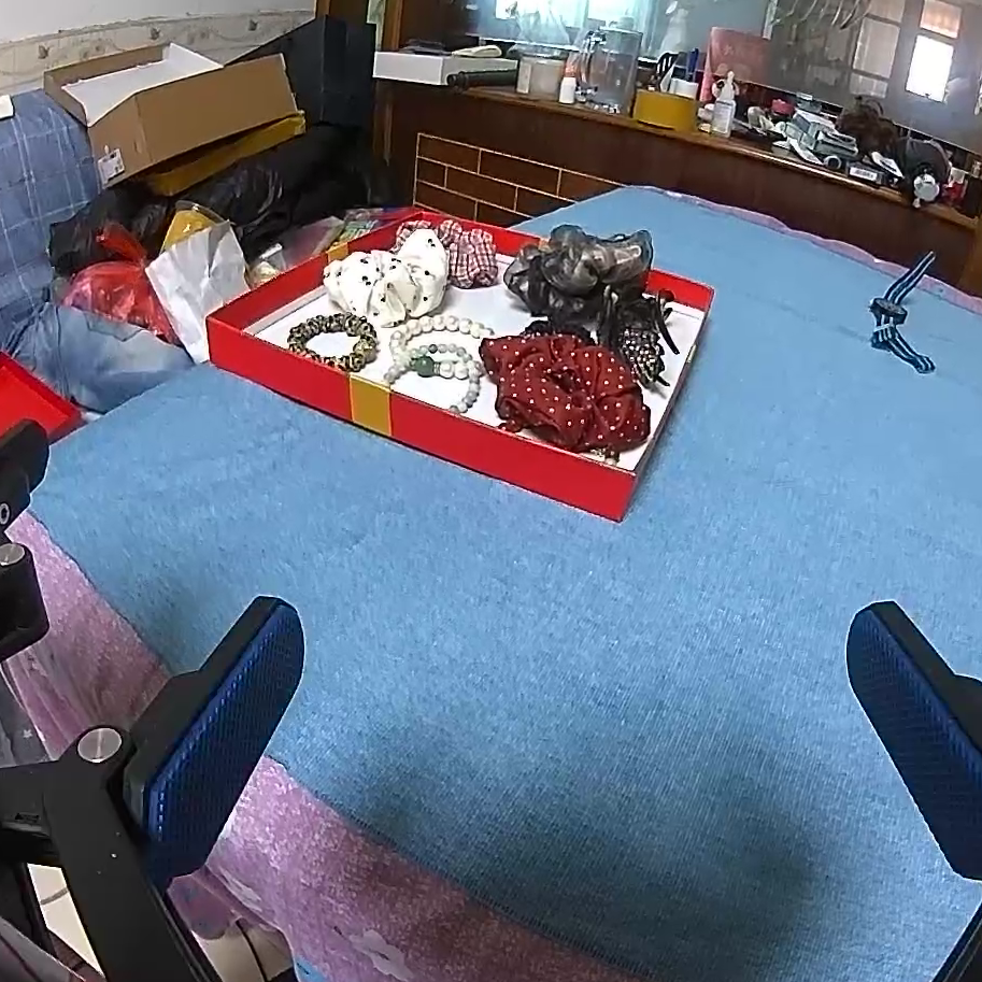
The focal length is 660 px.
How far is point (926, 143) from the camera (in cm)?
93.4
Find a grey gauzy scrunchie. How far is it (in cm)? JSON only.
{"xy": [578, 267], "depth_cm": 42.7}
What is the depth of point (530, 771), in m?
0.198
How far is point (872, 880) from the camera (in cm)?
16.8
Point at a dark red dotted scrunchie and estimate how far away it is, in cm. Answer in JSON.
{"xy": [567, 390], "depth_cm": 35.4}
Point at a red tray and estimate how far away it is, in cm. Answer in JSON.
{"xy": [416, 412], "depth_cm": 31.8}
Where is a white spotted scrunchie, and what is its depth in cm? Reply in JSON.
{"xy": [386, 285], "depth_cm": 40.6}
